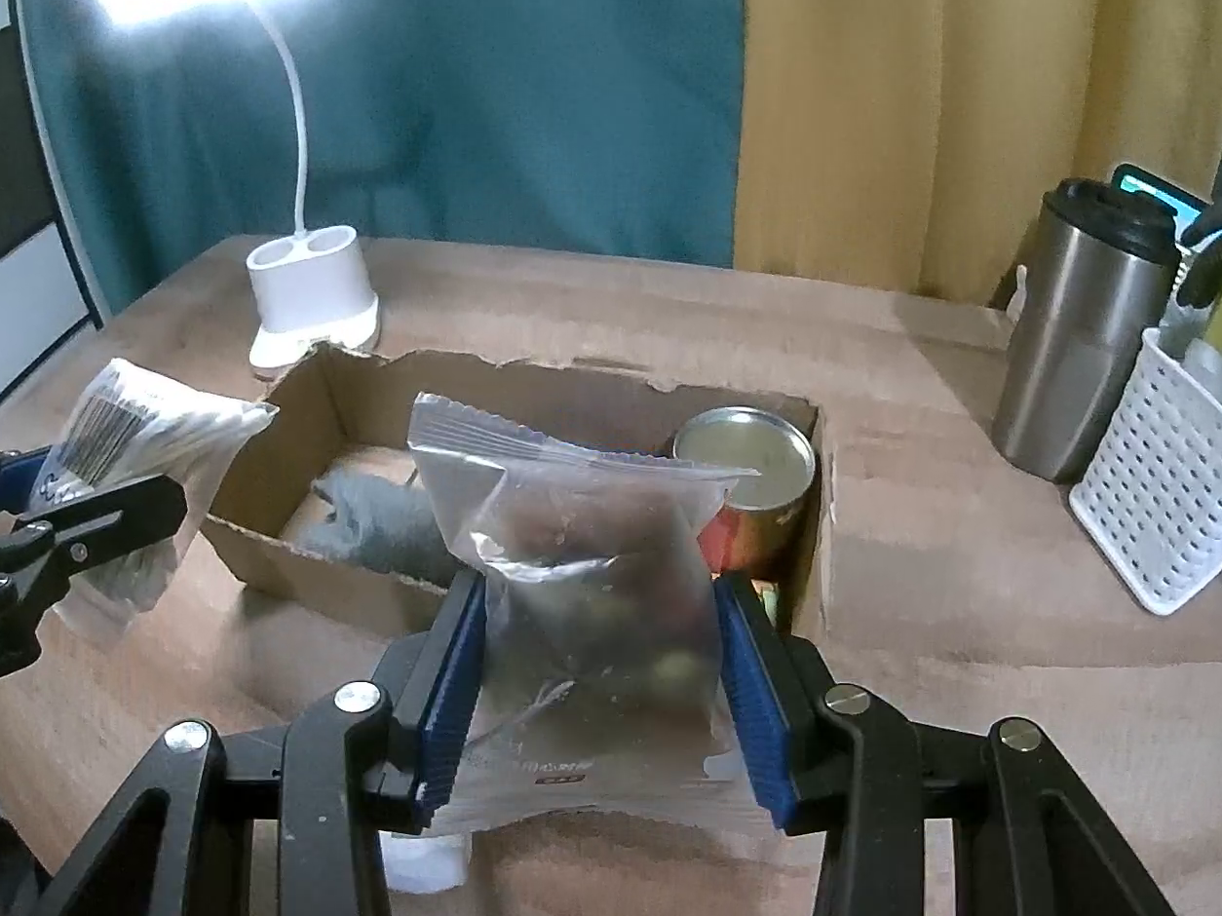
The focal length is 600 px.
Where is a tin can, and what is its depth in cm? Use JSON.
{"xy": [756, 525], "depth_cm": 21.1}
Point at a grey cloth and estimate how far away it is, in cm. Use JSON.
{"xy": [383, 525], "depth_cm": 18.8}
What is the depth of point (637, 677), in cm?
9.9
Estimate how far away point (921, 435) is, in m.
0.329
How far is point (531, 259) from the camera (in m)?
0.529
